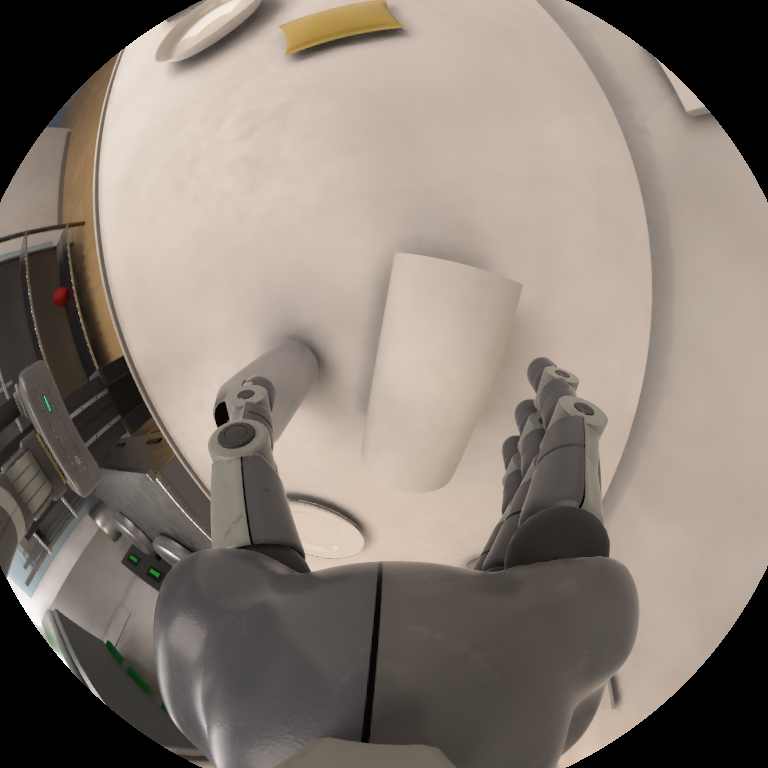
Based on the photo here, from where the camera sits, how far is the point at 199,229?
268 millimetres

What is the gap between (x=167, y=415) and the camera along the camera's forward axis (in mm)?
434

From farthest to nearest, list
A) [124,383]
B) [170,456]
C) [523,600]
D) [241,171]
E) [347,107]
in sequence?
[170,456]
[124,383]
[241,171]
[347,107]
[523,600]

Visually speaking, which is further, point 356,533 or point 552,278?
point 356,533

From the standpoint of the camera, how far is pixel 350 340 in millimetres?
336

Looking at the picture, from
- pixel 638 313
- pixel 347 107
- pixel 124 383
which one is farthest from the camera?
pixel 124 383

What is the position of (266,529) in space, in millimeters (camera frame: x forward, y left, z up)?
(61, 34, -42)

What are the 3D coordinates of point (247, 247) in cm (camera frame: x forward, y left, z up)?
(28.4, 18.8, 18.8)

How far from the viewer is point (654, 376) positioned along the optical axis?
323mm

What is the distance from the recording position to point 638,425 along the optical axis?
15.29 inches

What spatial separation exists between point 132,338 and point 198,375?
0.731ft

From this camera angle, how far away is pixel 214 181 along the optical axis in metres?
0.23

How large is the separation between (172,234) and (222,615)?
0.49 m

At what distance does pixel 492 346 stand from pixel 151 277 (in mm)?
548

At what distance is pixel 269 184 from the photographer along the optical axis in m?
0.24

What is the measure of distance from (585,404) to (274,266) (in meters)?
0.35

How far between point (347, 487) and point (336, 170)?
1.699 ft

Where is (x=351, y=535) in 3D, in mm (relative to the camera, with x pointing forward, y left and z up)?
(515, 75, -348)

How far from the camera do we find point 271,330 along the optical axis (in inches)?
13.24

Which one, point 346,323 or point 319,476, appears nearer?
point 346,323

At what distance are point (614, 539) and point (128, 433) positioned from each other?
1479mm

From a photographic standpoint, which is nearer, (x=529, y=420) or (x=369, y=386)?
(x=529, y=420)

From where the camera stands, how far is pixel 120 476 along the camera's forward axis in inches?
26.54
